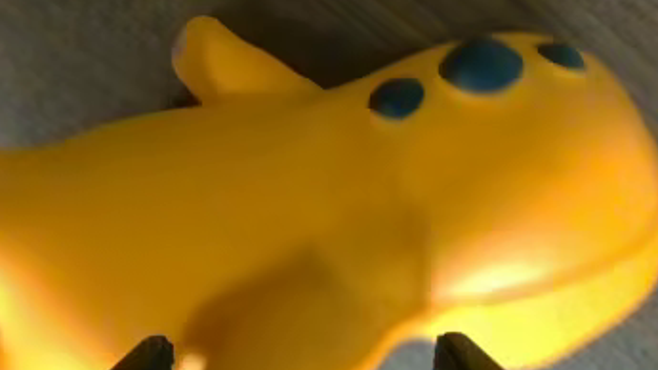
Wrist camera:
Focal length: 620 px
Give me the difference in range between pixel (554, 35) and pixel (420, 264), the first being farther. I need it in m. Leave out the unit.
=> 0.054
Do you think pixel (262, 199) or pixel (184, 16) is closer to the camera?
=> pixel (262, 199)
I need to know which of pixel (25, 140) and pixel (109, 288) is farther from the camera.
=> pixel (25, 140)
